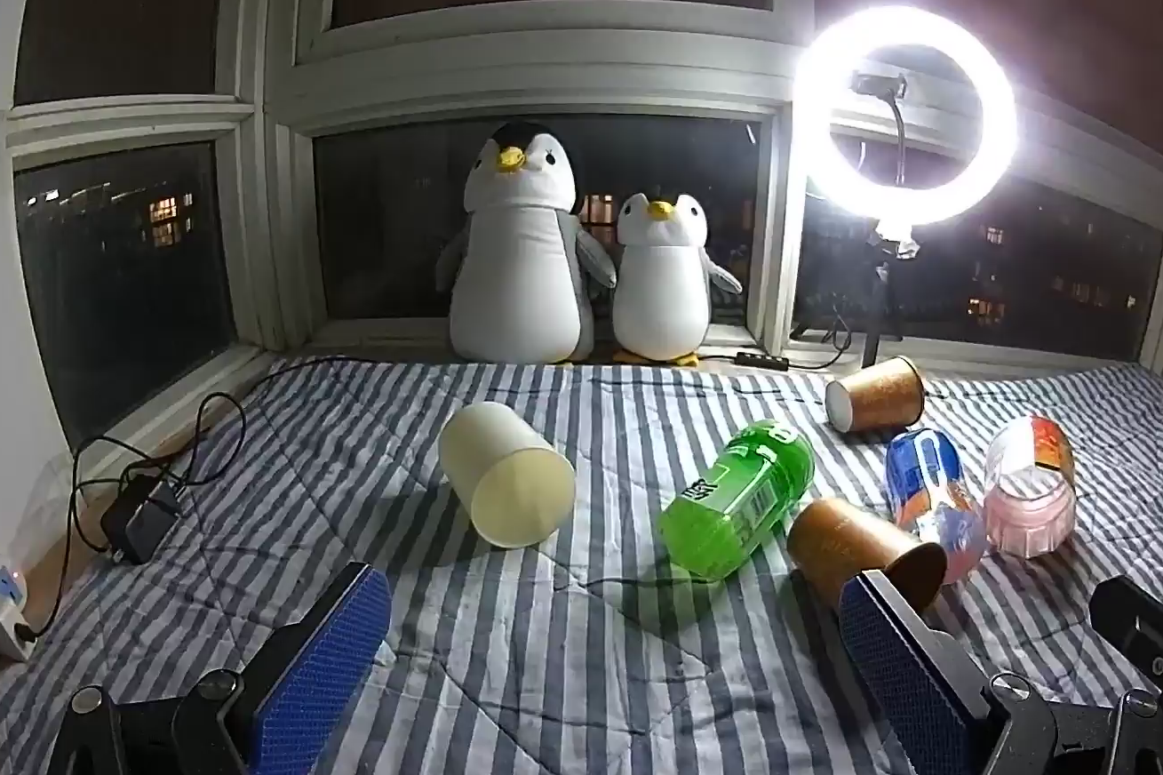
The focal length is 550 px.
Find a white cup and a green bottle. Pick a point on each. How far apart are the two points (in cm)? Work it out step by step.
White cup: at (512, 481), depth ≈ 34.2 cm
Green bottle: at (719, 521), depth ≈ 31.6 cm
Offset in the image plane ≈ 12.9 cm
Depth offset = 34.2 − 31.6 = 2.6 cm
Distance = √(offset in the image plane² + depth offset²) = √(12.9² + 2.6²) = 13.2 cm
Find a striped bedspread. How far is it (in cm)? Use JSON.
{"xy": [566, 729], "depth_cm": 23.5}
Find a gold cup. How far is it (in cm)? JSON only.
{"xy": [837, 540], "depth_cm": 29.4}
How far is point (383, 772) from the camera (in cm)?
19.9
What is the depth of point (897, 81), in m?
0.53
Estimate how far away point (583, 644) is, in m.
0.29
